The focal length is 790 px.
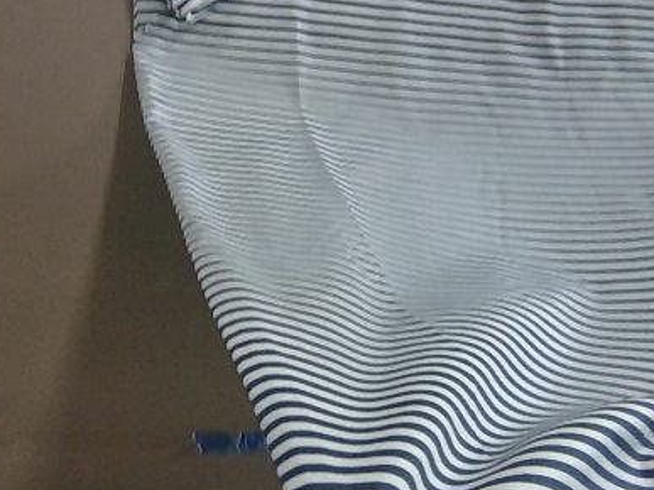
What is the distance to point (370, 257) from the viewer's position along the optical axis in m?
0.373

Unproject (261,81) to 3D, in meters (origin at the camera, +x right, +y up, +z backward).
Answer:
(-0.035, 0.087, -0.415)

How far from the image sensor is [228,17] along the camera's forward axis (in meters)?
0.412

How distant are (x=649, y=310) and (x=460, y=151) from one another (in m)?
0.125

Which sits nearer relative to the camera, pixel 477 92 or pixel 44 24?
pixel 44 24

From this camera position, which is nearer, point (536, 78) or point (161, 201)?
point (161, 201)

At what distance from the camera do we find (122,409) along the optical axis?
398 mm

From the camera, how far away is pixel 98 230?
39.9cm

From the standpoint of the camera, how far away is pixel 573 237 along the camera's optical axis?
42.5cm

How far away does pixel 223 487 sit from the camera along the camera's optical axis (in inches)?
16.09

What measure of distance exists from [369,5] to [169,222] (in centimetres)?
15.9

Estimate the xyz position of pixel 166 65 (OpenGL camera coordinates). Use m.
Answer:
(-0.084, 0.094, -0.403)

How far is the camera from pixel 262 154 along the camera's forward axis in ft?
1.305

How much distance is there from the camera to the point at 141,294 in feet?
1.321

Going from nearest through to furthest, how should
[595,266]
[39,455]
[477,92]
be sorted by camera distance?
[39,455] → [595,266] → [477,92]

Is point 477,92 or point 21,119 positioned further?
point 477,92

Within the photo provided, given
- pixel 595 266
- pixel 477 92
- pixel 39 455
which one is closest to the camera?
pixel 39 455

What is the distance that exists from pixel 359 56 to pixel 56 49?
160mm

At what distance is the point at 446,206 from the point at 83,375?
0.679 feet

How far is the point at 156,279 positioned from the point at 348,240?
0.347ft

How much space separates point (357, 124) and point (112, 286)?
6.13 inches

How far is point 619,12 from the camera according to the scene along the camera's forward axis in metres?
0.462

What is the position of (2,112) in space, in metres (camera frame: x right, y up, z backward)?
(-0.165, 0.067, -0.389)
